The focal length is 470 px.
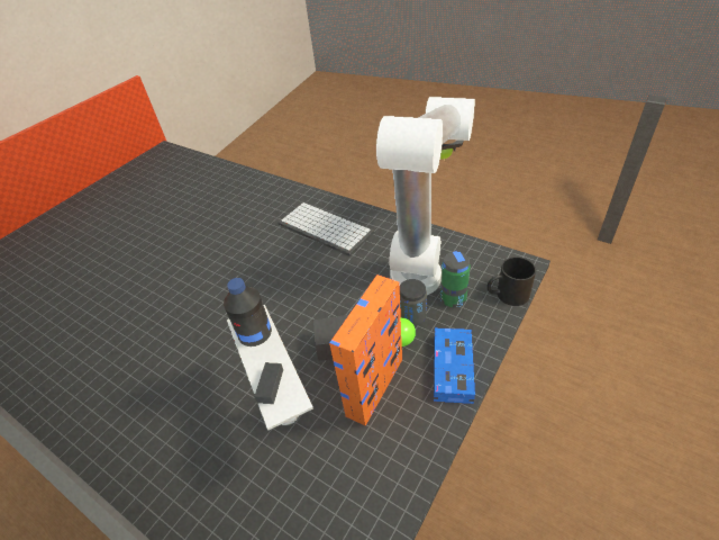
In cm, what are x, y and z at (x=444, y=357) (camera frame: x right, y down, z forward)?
(19.6, 20.1, 107.6)

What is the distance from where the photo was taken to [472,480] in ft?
5.83

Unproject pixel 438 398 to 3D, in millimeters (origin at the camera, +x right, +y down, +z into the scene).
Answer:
(175, 285, 1032)

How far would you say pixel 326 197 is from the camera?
1.64 m

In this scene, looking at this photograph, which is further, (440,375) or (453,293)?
(453,293)

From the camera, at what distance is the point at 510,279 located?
3.804ft

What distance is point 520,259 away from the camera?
1205 mm

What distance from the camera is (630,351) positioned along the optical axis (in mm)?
2119

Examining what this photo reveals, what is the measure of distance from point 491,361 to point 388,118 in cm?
60.2

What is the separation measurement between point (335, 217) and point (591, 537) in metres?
1.41

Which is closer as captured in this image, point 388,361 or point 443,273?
point 388,361

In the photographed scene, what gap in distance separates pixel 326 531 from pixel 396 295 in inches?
18.24

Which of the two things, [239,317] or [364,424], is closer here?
[239,317]

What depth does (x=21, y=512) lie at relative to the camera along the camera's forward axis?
1.84 m

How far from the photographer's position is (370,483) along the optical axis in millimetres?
928

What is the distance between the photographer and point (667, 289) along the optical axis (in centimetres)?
235.4

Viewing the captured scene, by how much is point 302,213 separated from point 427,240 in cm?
54.4
